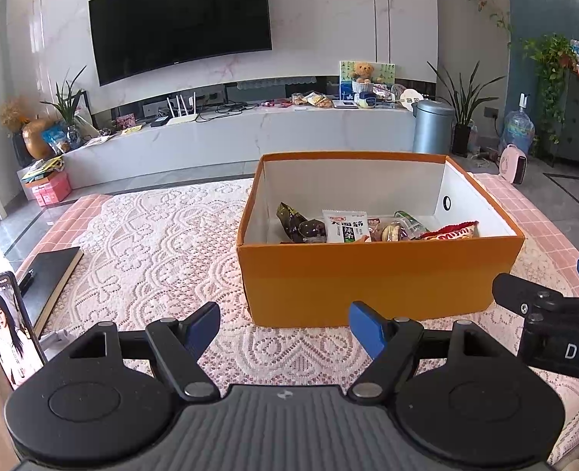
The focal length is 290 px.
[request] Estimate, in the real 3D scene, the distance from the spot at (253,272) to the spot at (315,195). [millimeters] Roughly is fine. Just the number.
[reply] 216
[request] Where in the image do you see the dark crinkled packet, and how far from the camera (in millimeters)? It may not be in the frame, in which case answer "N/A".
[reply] (293,222), 393 millimeters
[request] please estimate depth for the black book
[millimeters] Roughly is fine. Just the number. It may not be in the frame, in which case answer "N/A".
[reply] 352
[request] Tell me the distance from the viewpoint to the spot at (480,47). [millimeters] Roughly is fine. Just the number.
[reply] 1476
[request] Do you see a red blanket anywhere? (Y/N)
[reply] N
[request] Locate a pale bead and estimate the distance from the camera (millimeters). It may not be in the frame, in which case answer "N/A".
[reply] N/A
